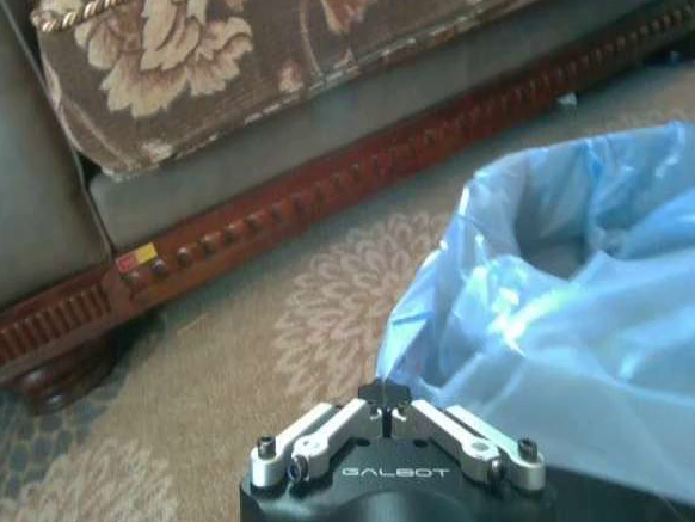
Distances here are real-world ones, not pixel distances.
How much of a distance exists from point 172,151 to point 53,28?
15.5cm

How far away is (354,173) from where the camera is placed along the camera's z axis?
0.717 metres

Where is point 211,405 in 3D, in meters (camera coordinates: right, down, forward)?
(-0.202, 0.162, 0.585)

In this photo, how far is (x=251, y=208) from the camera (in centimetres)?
66.5

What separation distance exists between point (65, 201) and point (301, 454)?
0.586 metres

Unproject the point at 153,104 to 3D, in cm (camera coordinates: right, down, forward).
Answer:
(-24.4, -14.8, 49.9)

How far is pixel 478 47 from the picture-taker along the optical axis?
752 millimetres

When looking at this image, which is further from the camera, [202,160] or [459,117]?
[459,117]

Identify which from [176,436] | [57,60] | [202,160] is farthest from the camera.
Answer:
[202,160]

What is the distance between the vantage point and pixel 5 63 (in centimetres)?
49.3

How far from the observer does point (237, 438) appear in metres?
0.532

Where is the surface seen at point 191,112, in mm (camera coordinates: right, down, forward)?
(-204, -146, 519)

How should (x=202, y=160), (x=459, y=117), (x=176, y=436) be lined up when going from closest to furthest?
1. (x=176, y=436)
2. (x=202, y=160)
3. (x=459, y=117)

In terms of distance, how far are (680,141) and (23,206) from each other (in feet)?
2.380

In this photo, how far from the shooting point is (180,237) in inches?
24.97

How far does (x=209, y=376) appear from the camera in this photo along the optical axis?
0.631 metres

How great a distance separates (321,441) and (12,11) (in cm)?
60.0

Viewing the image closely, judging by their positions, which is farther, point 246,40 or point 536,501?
point 246,40

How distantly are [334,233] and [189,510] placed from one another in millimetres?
491

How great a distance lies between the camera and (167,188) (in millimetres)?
615

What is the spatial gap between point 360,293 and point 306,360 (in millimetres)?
139

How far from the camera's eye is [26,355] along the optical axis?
1.929ft

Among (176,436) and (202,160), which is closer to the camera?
(176,436)
